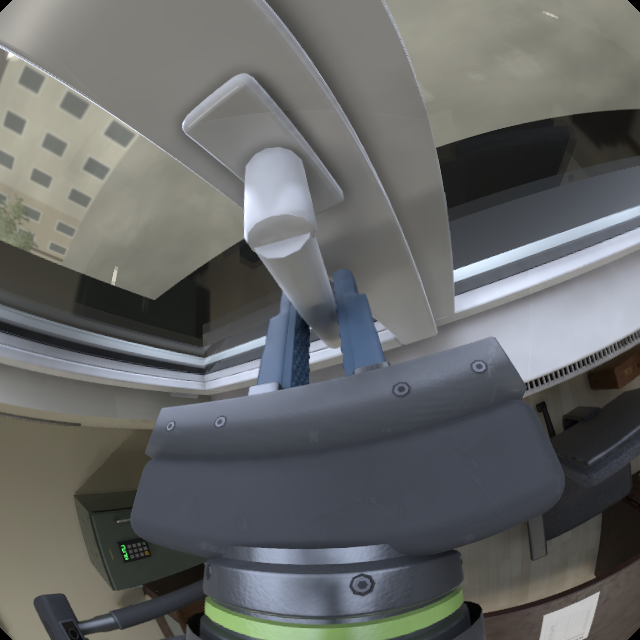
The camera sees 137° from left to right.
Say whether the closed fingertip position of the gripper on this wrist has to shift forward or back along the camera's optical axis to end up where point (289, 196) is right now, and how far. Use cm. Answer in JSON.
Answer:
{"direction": "back", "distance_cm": 8.9}

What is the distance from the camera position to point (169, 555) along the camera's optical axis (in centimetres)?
106.3

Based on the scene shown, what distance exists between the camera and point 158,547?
1.037 metres

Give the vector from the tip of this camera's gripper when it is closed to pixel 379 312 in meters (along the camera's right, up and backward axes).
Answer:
(0.060, -0.009, -0.114)

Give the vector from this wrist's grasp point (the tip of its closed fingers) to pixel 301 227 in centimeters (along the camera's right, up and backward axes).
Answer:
(-0.5, 0.8, 8.6)

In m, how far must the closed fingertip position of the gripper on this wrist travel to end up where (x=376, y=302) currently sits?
0.102

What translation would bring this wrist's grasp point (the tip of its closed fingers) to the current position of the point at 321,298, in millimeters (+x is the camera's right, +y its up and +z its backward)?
(0, -9, 55)

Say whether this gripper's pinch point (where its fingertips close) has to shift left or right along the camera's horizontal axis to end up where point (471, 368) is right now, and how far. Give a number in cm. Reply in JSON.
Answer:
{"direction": "right", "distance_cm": 3.7}

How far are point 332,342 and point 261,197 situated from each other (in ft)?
0.357

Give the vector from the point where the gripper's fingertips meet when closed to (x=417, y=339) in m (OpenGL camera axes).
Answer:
(0.158, -0.048, -0.261)

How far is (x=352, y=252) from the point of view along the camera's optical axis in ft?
0.528

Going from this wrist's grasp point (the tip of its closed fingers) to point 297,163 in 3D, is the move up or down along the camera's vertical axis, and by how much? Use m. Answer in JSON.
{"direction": "up", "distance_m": 0.033}

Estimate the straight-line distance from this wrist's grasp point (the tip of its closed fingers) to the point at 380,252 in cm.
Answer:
4.8

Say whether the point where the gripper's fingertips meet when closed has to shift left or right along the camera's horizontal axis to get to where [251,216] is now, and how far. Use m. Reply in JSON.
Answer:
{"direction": "left", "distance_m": 0.018}

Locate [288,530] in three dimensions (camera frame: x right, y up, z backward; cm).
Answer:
(-0.6, -4.1, -4.1)

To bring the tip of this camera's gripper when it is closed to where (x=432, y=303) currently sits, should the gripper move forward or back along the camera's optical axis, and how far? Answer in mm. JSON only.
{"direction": "forward", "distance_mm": 180}

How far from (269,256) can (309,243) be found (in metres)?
0.012

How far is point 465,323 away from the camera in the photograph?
1.410 ft

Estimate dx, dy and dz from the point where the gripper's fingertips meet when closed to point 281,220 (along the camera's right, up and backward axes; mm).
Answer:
(-10, 8, 90)
